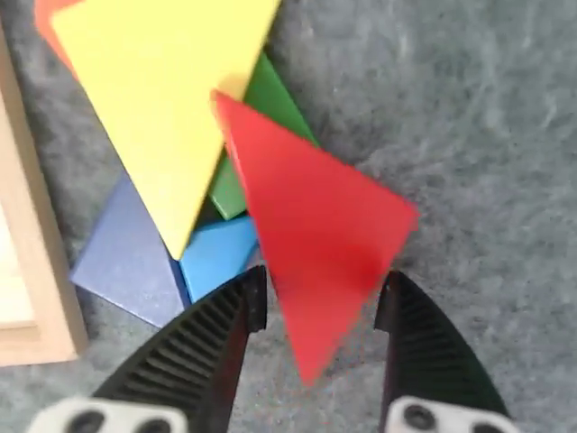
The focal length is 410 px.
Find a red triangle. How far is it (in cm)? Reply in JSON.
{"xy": [315, 217], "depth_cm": 11.2}
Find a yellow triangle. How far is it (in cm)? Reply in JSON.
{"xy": [161, 100], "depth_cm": 11.2}
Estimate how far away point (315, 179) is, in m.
0.109
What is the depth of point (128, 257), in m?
0.128
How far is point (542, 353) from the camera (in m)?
0.146
